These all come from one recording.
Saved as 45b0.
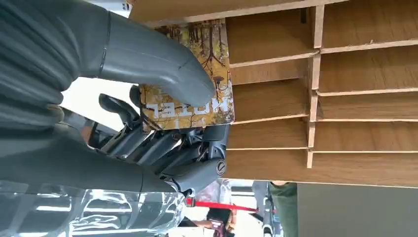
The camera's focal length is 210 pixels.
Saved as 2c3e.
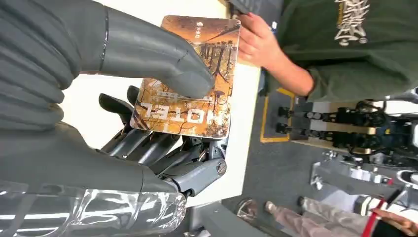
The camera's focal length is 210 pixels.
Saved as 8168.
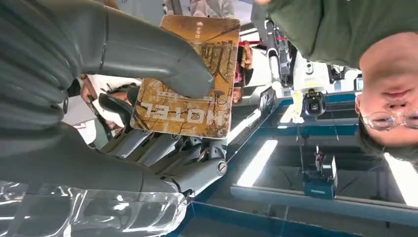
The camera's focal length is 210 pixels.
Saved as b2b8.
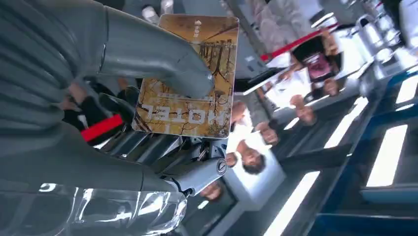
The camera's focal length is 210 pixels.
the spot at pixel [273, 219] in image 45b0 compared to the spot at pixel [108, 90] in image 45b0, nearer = The spot at pixel [108, 90] in image 45b0
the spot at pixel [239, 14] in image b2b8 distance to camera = 6.6 feet
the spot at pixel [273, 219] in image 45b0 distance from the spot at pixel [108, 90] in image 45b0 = 7.0 feet
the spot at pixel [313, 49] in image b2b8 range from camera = 8.3 feet
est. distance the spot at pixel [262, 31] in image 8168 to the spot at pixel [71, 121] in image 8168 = 10.9 feet
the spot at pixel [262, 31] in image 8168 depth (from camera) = 12.1 feet
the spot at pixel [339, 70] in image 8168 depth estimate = 5.8 feet
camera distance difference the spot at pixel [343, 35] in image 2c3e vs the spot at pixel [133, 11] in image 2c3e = 0.9 feet
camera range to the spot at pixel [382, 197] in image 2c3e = 9.9 feet
